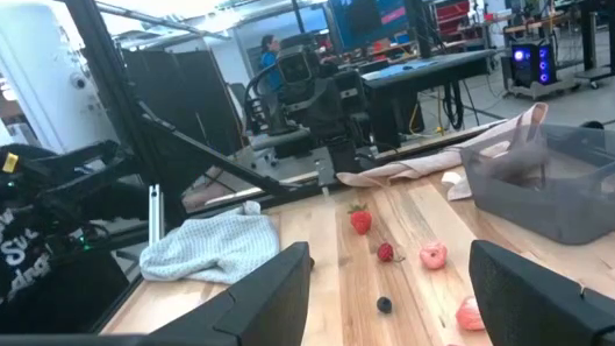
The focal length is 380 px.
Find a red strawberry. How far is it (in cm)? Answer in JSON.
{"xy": [359, 214], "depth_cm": 55.5}
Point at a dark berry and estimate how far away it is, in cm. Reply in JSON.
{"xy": [383, 303], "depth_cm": 37.7}
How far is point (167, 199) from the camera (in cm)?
73.7
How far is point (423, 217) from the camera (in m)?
0.550
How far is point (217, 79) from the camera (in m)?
4.895
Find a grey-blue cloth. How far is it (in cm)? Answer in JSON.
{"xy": [212, 251], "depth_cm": 59.8}
